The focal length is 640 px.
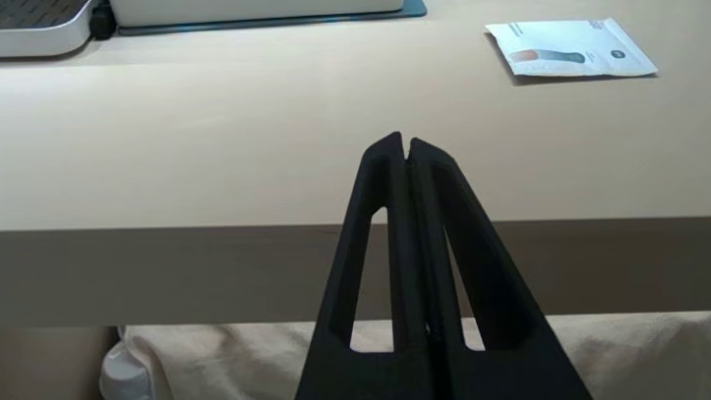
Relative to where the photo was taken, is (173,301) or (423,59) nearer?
(173,301)

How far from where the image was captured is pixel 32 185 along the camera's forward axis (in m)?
0.427

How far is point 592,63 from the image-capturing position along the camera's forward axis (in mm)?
535

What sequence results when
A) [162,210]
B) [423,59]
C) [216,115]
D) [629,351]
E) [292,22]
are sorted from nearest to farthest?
[162,210], [216,115], [423,59], [292,22], [629,351]

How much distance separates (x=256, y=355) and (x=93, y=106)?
1.097ft

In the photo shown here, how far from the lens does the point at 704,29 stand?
0.592 metres

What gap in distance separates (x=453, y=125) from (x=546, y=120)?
70 millimetres

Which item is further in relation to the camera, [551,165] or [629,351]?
[629,351]

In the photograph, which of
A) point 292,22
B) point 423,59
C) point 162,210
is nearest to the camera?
point 162,210

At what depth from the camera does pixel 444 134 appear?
465 mm

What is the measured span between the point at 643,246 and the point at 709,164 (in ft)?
0.274

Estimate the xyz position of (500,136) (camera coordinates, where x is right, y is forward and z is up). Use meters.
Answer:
(0.104, 0.463, 0.046)

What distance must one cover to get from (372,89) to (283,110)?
7.5 centimetres

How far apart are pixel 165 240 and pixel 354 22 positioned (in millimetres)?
311

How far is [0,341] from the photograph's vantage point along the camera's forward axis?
1.733 ft

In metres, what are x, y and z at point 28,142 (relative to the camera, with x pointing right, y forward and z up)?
(-0.241, 0.465, 0.043)

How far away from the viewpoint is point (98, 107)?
49.9 cm

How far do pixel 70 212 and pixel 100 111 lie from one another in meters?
0.120

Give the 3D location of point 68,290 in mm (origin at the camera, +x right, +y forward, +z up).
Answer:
(-194, 429, -61)

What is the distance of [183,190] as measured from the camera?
0.419m

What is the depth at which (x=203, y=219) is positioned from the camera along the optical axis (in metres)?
0.396

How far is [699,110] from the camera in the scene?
488 millimetres

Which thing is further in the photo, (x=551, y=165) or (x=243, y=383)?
(x=243, y=383)
